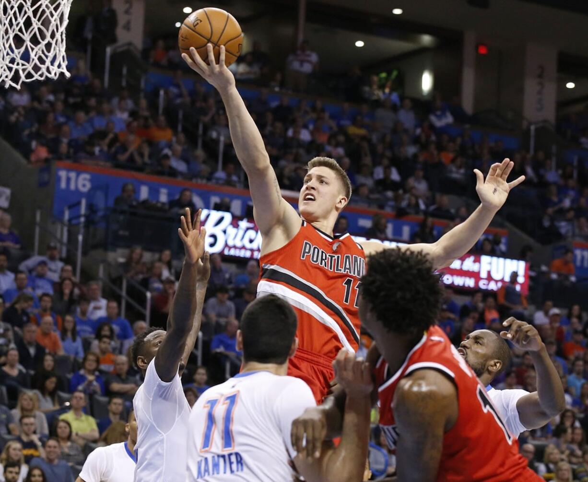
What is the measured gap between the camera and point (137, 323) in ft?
45.1

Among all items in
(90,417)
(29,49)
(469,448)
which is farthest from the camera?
(90,417)

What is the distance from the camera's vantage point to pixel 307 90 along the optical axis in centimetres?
2458

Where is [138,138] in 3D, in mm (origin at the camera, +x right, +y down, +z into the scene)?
(-2996, -1982, 18969)

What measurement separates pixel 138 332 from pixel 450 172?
36.6 ft

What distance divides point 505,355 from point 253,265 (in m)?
10.7

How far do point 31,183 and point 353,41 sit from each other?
43.3ft

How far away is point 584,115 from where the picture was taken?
1134 inches

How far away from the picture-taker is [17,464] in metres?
10.1

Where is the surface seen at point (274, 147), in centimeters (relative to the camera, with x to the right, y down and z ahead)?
(-42, -197, 2066)

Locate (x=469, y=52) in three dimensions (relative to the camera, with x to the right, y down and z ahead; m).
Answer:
(5.03, -5.38, 28.11)

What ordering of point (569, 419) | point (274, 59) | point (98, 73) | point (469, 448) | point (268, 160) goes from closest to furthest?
point (469, 448), point (268, 160), point (569, 419), point (98, 73), point (274, 59)

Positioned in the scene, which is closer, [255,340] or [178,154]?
[255,340]

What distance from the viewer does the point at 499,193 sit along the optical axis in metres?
6.25

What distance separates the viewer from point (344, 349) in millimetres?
4090

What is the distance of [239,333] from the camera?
4.04 m

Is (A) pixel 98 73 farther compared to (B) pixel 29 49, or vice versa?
(A) pixel 98 73

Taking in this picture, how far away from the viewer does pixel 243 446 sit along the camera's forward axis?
3.84 meters

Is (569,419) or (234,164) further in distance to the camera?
(234,164)

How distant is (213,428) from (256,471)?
0.84 ft

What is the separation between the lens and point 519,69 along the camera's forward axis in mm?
28172

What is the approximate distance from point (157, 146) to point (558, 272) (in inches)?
350

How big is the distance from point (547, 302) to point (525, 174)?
5.42 m
